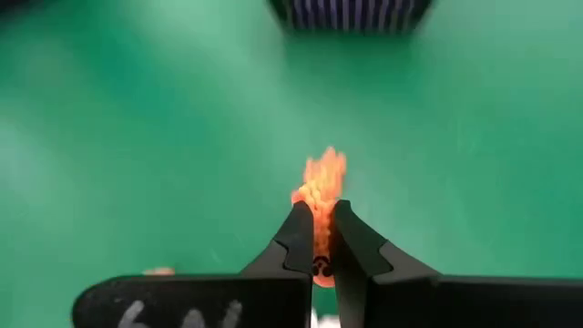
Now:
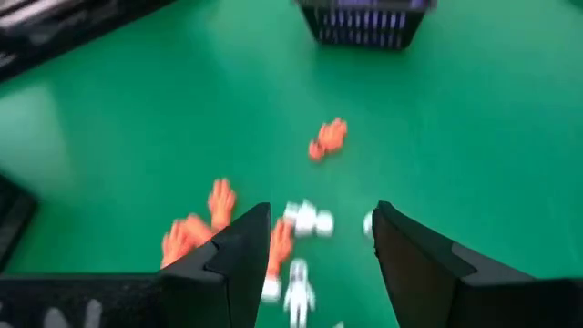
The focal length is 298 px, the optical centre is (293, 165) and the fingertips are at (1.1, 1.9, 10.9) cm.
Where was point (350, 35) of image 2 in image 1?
[333, 20]
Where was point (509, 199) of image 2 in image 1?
out of view
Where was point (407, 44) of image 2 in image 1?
[415, 25]
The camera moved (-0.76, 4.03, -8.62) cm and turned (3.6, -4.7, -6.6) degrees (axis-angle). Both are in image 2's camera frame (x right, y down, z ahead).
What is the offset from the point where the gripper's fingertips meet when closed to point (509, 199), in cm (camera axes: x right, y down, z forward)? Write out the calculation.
Same point in image 1: out of view, so can't triangulate
Depth by eye ~ 19.2 cm
Right of the camera ~ 14.2 cm
Down from the camera ~ 2.3 cm
Offset = (right, down, depth) - fingertips = (14.2, 2.3, 19.2) - (1.1, 1.9, 10.9) = (13.1, 0.4, 8.3) cm
Between the fingers? no
